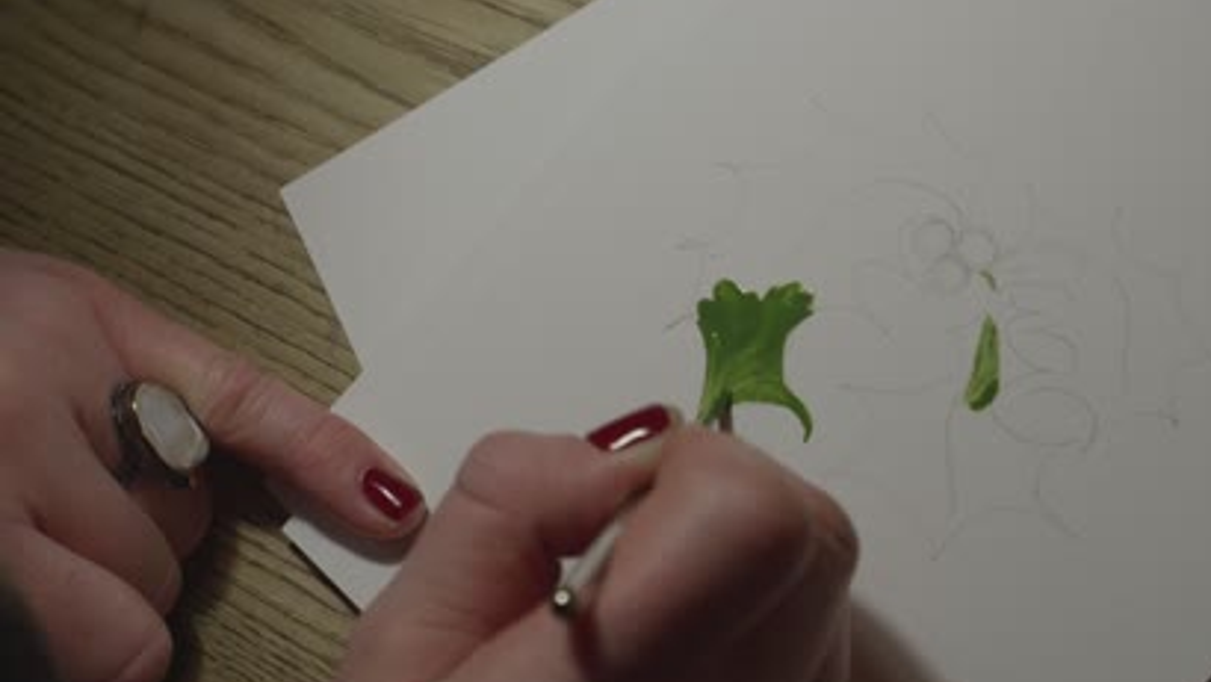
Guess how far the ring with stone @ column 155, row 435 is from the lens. 381mm.
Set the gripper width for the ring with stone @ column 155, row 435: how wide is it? 23mm.
